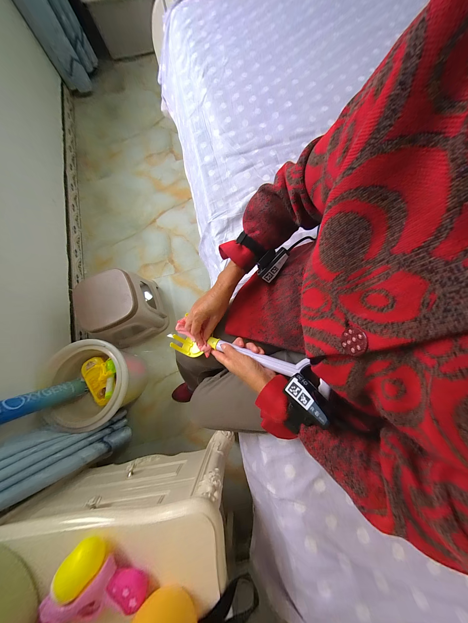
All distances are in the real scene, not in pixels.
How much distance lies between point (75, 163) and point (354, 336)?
169.7 cm

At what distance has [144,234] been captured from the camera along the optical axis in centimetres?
108.6

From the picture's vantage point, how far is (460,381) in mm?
140

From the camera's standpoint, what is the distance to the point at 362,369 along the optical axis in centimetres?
21.8

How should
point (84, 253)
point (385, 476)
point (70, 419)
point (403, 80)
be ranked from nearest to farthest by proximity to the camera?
point (403, 80) → point (385, 476) → point (70, 419) → point (84, 253)

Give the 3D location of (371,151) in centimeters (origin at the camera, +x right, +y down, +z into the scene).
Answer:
(10.0, -11.7, 14.6)

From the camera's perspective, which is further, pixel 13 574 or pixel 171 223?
pixel 171 223

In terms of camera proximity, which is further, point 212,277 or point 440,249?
point 212,277

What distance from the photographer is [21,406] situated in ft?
1.885

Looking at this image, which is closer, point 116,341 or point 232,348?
point 232,348

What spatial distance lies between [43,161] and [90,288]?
2.980 feet

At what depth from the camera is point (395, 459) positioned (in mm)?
226

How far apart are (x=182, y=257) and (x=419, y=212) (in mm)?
1054

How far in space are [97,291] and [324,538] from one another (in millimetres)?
972

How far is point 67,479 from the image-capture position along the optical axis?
0.577 metres

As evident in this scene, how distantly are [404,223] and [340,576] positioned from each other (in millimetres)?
548

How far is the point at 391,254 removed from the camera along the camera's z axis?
0.162 m

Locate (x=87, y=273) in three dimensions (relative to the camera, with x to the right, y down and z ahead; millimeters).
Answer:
(-785, -203, 1070)

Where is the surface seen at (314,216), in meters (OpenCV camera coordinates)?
(0.121, -0.142, 0.298)

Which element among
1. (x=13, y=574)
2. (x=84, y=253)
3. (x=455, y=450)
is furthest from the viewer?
(x=84, y=253)

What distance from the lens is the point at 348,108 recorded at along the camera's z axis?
0.208 metres

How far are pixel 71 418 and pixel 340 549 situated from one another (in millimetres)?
840

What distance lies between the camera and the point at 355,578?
340 mm
